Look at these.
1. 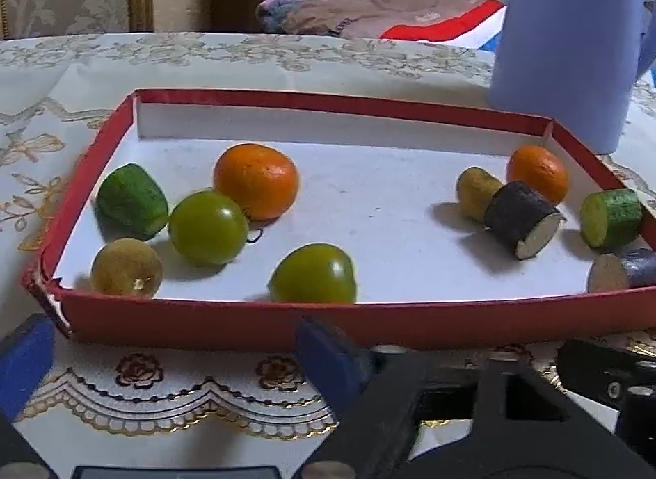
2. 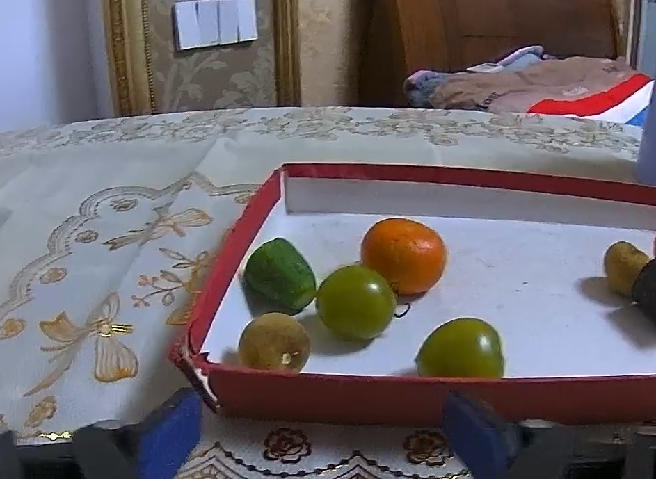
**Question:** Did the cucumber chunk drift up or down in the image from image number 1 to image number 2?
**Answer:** down

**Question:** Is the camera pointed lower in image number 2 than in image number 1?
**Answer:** no

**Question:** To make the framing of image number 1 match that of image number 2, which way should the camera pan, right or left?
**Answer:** left

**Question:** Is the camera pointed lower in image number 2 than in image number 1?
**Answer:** no

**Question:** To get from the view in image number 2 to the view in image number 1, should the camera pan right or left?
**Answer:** right

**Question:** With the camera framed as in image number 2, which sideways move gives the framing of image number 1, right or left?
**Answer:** right

